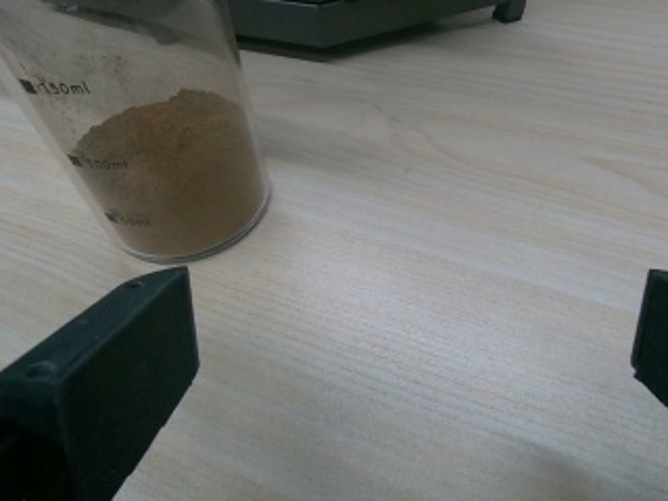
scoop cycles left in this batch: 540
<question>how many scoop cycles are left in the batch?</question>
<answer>540 scoop cycles</answer>
<question>For this image, determine the depth of the powder jar at (153, 134). (in m) Return JSON.</question>
<answer>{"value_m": 0.153}</answer>
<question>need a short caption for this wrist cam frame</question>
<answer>Container of brown powder on a wooden table</answer>
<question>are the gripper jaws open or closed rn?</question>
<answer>The jaws are open, with a wide gap between them.</answer>
<question>Need to know the nearer one: the spot at (186, 149) or the spot at (299, 239). Return JSON.</question>
<answer>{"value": "spot at (186, 149)"}</answer>
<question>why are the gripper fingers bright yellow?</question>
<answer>They aren't yellow, the gripper fingers are a very dark, nearly black green.</answer>
